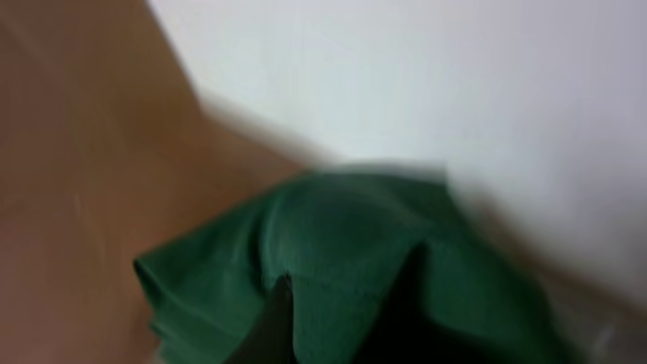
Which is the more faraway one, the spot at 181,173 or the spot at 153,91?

The spot at 153,91.

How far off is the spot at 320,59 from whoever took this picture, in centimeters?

39.7 centimeters.

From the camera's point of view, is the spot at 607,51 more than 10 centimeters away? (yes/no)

Yes.

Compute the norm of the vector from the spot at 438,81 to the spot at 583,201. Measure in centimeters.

16.4 centimeters.

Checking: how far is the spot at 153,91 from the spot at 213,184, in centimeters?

31.4 centimeters.

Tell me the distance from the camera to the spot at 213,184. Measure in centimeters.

58.0 centimeters.

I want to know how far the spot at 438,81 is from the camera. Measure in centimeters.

30.4 centimeters.

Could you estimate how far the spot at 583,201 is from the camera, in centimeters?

28.2 centimeters.

